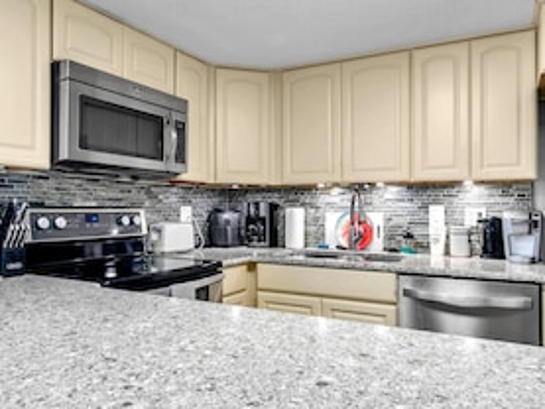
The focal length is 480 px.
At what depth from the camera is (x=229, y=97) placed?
3289mm

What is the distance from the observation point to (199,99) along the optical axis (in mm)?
3118

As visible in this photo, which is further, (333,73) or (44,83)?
(333,73)

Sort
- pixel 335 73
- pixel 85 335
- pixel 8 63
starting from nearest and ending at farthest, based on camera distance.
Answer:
pixel 85 335
pixel 8 63
pixel 335 73

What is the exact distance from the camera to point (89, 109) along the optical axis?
223 cm

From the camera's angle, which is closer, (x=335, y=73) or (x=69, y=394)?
(x=69, y=394)

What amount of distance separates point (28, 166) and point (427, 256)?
7.41 feet

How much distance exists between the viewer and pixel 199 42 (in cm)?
284

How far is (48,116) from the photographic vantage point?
84.1 inches

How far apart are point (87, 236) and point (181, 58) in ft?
4.17

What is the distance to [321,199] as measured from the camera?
3.51 meters

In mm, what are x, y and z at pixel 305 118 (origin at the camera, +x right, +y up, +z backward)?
(221, 567, -3277)

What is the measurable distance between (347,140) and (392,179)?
40 cm

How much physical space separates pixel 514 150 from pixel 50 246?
96.1 inches

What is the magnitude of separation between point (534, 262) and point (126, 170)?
7.46 ft

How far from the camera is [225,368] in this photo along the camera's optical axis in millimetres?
755

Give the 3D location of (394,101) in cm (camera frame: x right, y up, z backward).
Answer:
(74, 62, -298)

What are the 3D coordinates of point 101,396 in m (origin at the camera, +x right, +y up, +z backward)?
(-0.24, -0.26, -0.64)

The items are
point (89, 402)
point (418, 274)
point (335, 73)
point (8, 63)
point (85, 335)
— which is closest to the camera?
point (89, 402)

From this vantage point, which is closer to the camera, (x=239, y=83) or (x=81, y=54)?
(x=81, y=54)

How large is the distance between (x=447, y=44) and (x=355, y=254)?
1.36 metres

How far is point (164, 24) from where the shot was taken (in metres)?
2.57

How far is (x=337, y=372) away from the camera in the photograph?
0.73m
